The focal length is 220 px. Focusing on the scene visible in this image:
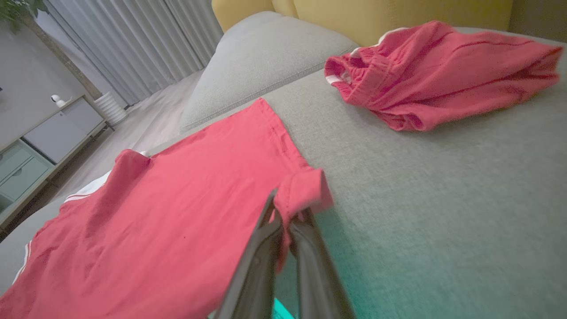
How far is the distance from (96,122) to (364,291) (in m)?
3.259

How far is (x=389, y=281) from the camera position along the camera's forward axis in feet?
0.396

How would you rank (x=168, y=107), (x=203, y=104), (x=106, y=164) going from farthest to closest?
1. (x=168, y=107)
2. (x=106, y=164)
3. (x=203, y=104)

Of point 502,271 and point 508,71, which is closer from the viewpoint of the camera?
point 502,271

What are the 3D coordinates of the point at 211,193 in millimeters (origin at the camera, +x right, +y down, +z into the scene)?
(-70, 16, 211)

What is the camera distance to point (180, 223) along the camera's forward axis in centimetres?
19.7

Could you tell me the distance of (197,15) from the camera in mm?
2929

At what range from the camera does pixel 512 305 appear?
9.6 centimetres

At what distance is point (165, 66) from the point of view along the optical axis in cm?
326.0

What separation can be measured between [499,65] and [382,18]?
1.344 ft

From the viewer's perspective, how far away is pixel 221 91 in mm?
596

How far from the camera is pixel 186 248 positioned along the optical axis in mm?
174

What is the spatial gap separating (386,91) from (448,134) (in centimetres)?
6.0

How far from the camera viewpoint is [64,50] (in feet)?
8.483

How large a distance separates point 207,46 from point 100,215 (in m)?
3.647

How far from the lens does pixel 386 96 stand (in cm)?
18.4

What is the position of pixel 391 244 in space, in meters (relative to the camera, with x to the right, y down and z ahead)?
(0.066, 0.041, 0.132)

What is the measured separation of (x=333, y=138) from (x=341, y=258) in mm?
117

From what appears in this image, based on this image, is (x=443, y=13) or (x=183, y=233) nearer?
(x=183, y=233)

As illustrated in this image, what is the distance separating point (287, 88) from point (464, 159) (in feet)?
0.924

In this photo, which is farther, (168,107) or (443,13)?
(168,107)

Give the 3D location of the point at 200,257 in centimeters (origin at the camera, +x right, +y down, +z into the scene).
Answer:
(-6.2, 6.0, 16.3)

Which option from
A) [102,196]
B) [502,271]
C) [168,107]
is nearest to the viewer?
[502,271]
